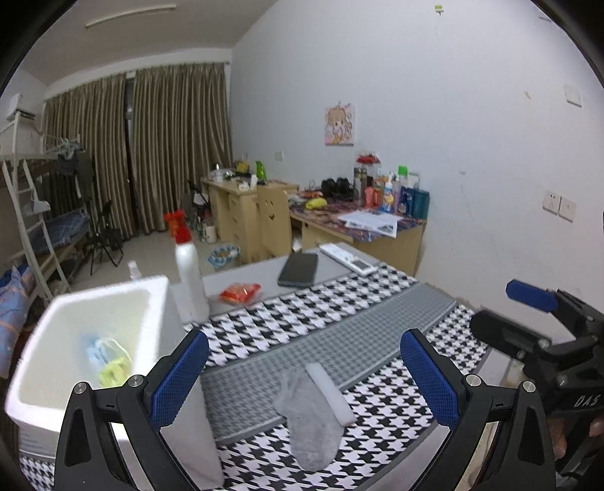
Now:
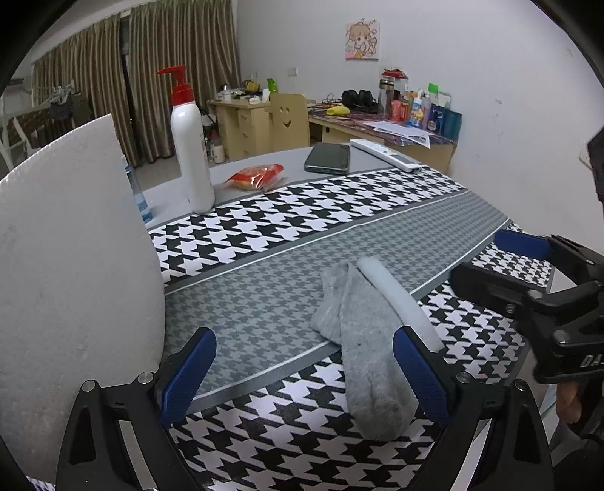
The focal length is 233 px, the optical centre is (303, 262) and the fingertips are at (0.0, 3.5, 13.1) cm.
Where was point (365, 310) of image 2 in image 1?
[305, 397]
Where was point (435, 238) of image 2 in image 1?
[372, 340]
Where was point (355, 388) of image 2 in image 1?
[295, 441]
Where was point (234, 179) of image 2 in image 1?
[224, 295]
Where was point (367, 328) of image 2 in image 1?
[304, 408]
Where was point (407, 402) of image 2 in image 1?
[327, 450]
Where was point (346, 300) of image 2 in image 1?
[293, 392]
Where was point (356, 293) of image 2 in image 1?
[301, 387]
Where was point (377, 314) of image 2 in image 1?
[312, 400]
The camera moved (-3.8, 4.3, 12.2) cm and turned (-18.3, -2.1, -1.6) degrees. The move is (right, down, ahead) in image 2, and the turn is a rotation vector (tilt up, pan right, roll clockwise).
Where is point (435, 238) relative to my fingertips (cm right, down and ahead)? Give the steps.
Same point in image 1: (372, 340)
Lens distortion: too large to triangulate
Estimated depth ~ 25.2 cm
Right of the camera ~ 16.1 cm
Down from the camera ~ -3.0 cm
From the fingertips = (right, down, depth) - fingertips = (16.1, -3.0, 25.2) - (0.0, 3.5, 13.1) = (16.1, -6.5, 12.1) cm
Between the fingers? no
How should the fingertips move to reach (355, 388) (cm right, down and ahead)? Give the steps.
Same point in image 1: (295, 441)
Lens distortion: too large to triangulate
Estimated depth ~ 12.7 cm
Right of the camera ~ 3.2 cm
Down from the camera ~ 7.8 cm
From the fingertips = (right, down, depth) - fingertips = (3.2, 7.8, 12.7) - (0.0, 3.5, 13.1) = (3.2, 4.3, -0.4) cm
Between the fingers? no
